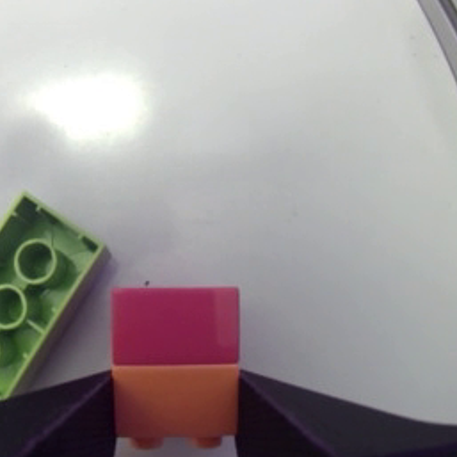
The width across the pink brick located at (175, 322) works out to 2 centimeters.
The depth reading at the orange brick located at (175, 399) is 10 centimeters.
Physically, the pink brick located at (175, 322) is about 3 centimeters in length.
